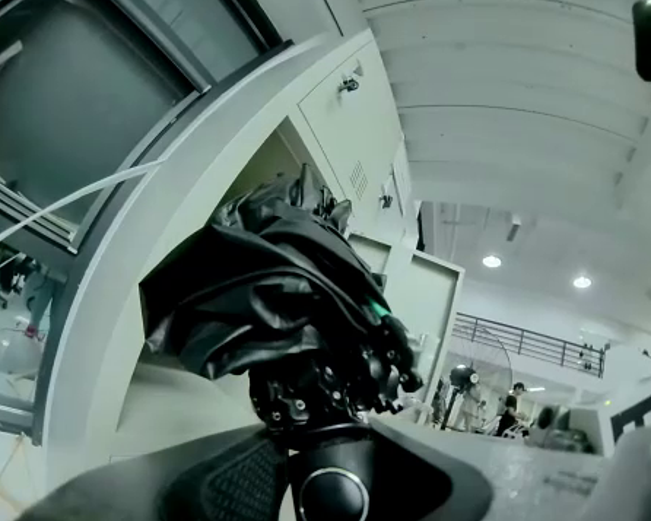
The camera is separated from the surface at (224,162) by 21.0 cm.
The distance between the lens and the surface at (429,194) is 161.2 cm.
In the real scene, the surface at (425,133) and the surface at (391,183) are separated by 118.8 cm, point to point.
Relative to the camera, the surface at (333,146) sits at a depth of 37.2 cm.
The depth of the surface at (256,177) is 43.1 cm.
